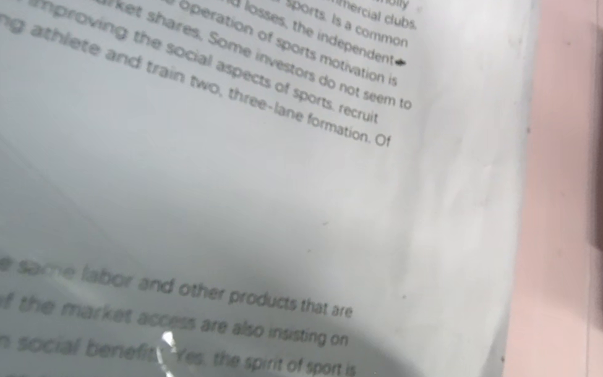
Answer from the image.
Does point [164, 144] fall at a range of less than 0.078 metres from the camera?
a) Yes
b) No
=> b) No
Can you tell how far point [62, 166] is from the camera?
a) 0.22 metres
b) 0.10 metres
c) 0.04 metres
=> b) 0.10 metres
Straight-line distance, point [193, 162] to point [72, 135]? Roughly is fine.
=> 0.02 metres
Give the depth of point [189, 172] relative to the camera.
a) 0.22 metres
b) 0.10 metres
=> b) 0.10 metres
